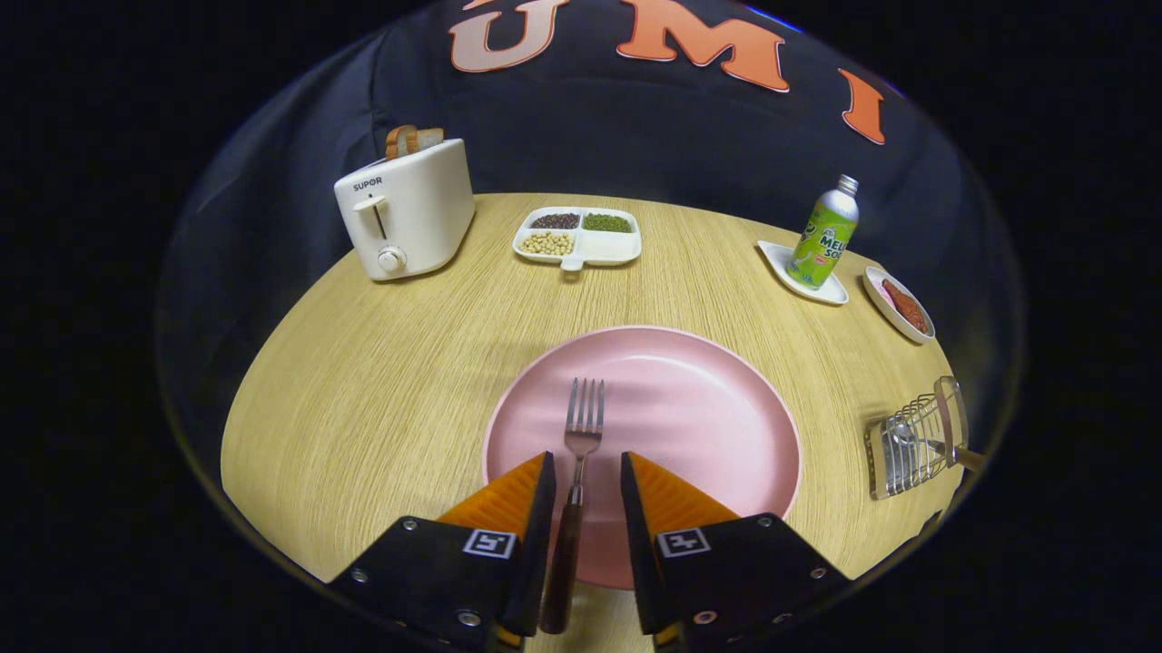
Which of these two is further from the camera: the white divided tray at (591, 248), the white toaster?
The white divided tray.
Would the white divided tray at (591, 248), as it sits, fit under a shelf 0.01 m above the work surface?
No.
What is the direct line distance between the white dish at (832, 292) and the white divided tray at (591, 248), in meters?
Approximately 0.360 m.
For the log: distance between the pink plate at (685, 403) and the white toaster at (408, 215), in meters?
Approximately 0.328 m.
